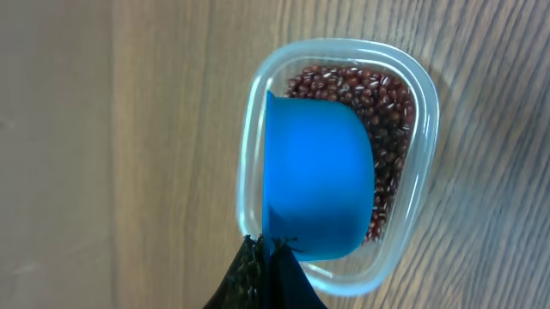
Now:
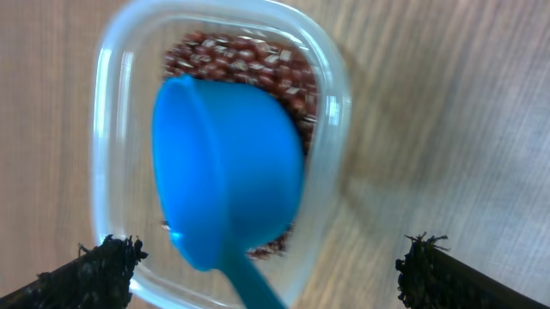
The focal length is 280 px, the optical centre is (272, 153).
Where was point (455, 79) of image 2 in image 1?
[545, 90]
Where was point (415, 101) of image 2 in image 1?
[501, 111]
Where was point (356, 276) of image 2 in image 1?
[443, 270]
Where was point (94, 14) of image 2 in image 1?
[226, 54]
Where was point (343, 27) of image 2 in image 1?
[430, 52]
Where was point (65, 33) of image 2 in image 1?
[205, 68]
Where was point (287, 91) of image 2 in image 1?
[385, 106]
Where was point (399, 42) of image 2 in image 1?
[483, 61]
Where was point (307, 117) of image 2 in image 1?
[403, 126]
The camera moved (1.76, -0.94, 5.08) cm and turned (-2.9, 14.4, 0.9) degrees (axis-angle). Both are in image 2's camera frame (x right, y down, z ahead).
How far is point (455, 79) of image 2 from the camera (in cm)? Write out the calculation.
Same point in image 1: (545, 90)
Lens distortion: small
Without the rotation = (545, 90) rotated by (2.9, -14.4, -0.9) degrees = (434, 84)
Disparity in x = 434 - 455 = -21 px
Pixels from centre = 434 - 272 = 162 px
Depth = (focal length * move right - pixels from centre * move ahead) / disparity = (280 * 1.76 - 162 * 5.08) / (-21) = (492.8 - 822.96) / (-21) = -330.16 / (-21) = 15.7 cm
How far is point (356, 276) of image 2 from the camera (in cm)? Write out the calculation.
Same point in image 1: (443, 270)
Lens distortion: small
Without the rotation = (443, 270) rotated by (2.9, -14.4, -0.9) degrees = (357, 240)
Disparity in y = 240 - 276 = -36 px
Pixels from centre = 240 - 153 = 87 px
Depth = (focal length * move down - pixels from centre * move ahead) / disparity = (280 * (-0.94) - 87 * 5.08) / (-36) = (-263.2 - 441.96) / (-36) = -705.16 / (-36) = 19.6 cm
